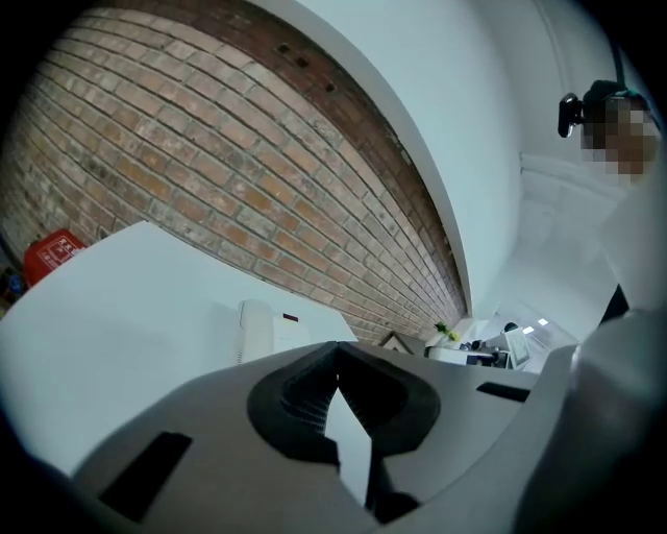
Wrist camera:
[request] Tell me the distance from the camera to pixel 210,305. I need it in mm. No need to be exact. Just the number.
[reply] 288
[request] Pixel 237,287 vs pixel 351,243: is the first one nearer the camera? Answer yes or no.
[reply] yes
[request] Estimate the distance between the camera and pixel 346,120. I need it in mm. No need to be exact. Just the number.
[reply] 373
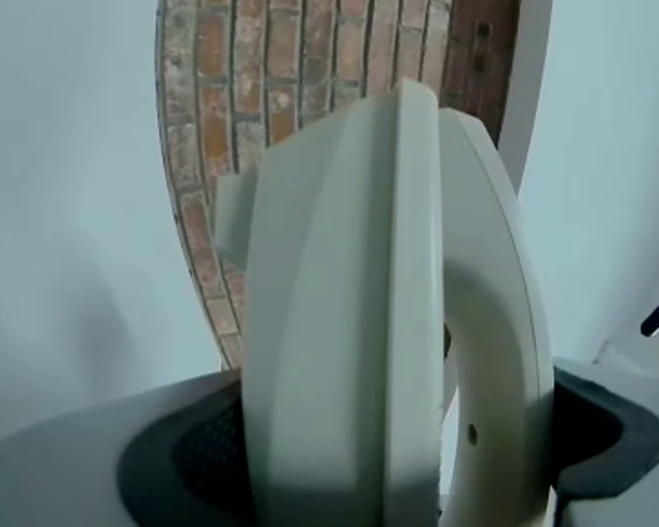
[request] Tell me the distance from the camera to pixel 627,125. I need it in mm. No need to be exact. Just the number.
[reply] 387
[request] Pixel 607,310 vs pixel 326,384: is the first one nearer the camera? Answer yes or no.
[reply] no
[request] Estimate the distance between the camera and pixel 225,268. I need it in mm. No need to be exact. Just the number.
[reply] 576
